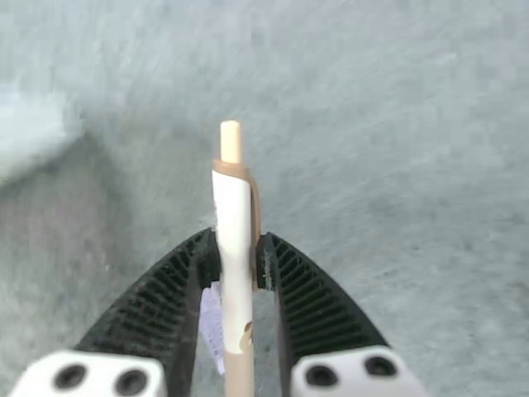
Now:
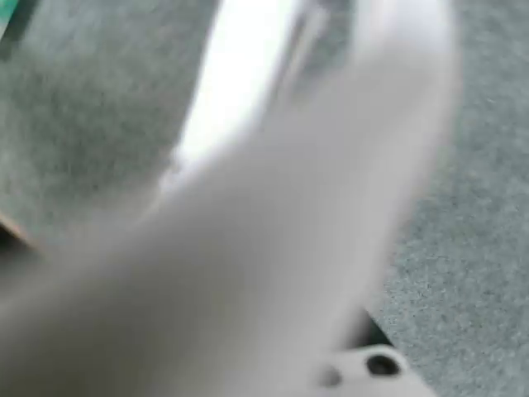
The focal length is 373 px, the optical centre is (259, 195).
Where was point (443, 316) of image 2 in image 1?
out of view
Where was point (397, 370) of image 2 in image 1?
on the gripper
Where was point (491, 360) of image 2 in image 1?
out of view
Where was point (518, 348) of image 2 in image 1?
out of view
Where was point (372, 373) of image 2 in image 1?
on the gripper
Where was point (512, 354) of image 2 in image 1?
out of view
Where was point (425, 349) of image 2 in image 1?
out of view
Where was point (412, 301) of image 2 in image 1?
out of view
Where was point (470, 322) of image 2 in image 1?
out of view
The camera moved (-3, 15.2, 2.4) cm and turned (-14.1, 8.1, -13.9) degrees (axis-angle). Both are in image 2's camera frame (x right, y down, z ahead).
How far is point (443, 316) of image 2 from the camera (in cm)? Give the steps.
In image 1: out of view, so can't triangulate
Depth ≈ 25.3 cm
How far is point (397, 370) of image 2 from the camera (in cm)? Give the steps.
In image 1: it moves with the camera, so can't triangulate
Depth ≈ 7.3 cm
